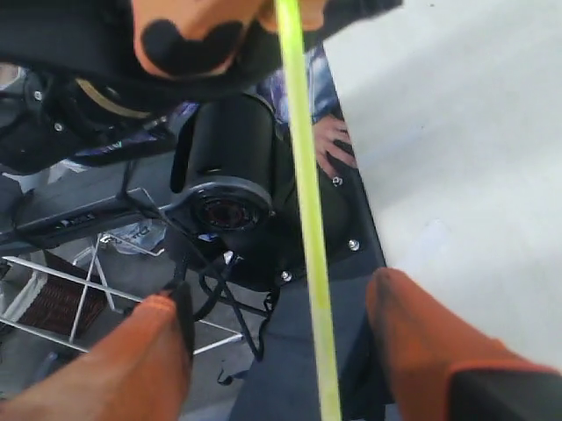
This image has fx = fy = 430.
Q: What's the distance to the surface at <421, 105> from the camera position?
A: 0.420 meters.
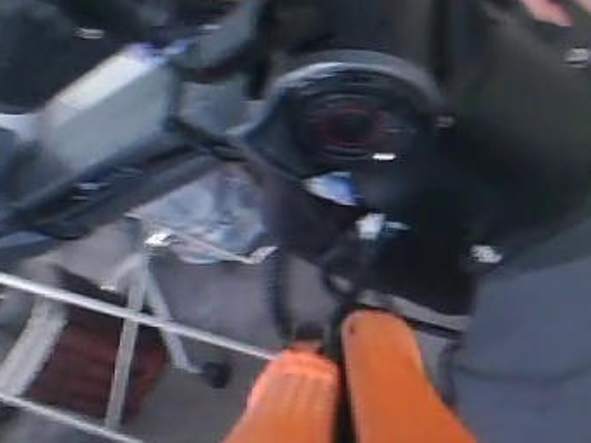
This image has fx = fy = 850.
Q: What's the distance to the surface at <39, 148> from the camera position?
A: 0.443 meters.
